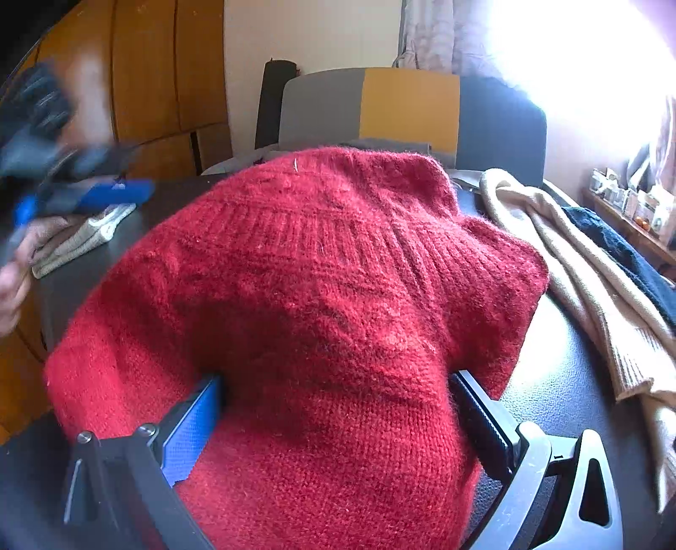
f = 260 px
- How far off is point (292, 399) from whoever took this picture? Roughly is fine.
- ~8 centimetres
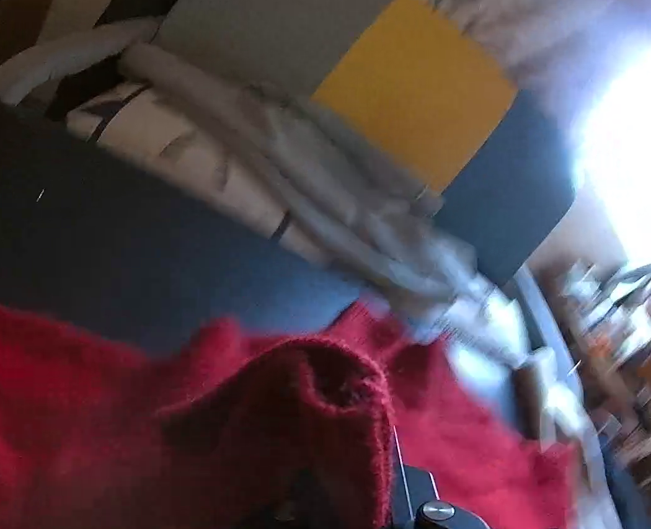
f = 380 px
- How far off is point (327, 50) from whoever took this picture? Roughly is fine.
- ~74 centimetres
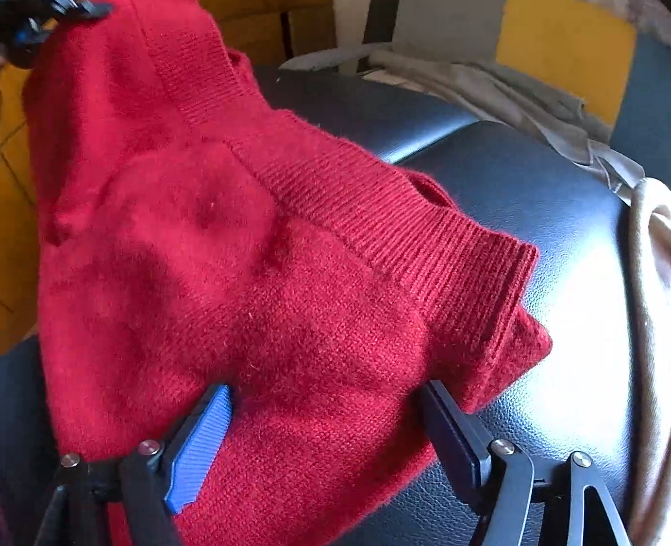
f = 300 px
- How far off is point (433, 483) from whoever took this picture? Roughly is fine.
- ~9 centimetres
